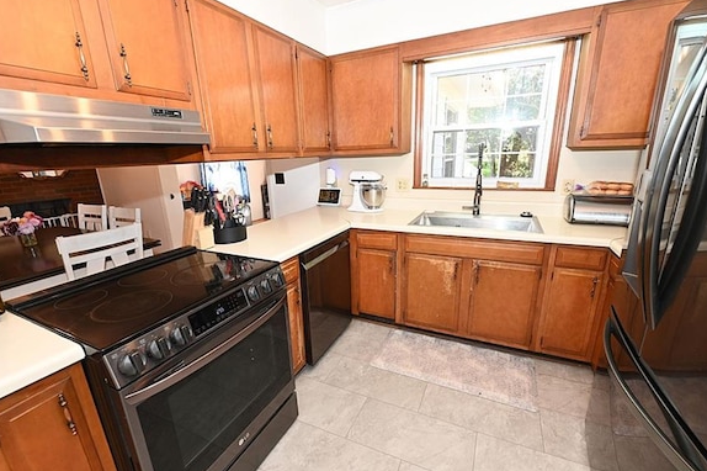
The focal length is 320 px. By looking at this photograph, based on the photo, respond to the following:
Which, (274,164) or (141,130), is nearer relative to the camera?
(141,130)

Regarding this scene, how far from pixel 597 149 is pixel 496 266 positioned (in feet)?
3.51

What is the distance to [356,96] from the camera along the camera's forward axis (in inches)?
102

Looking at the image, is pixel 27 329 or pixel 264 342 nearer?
pixel 27 329

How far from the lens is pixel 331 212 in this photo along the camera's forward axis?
277cm

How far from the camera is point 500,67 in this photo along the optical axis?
2.40m

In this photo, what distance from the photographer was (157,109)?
1381 mm

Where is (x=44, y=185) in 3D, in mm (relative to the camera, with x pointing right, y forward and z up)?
(-4037, 4086, 646)

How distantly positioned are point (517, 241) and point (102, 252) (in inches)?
102

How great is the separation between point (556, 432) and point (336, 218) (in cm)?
186

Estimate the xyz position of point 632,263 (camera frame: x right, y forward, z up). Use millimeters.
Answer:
(995, 1143, -101)

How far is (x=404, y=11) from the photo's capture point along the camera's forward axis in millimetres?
2389

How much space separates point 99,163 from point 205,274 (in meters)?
0.71

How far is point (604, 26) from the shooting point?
1875mm

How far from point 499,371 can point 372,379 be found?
831mm

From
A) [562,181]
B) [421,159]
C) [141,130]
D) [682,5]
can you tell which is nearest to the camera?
[141,130]

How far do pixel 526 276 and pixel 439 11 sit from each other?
1.93 metres

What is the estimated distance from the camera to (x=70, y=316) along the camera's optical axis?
1060 millimetres

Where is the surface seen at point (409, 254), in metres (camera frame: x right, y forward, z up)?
(0.41, 2.31, -0.14)

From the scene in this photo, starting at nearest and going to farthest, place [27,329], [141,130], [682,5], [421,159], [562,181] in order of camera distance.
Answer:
1. [27,329]
2. [141,130]
3. [682,5]
4. [562,181]
5. [421,159]

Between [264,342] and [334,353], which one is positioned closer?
[264,342]

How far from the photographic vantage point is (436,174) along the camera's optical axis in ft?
9.11

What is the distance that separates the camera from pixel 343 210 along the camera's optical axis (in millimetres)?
2866
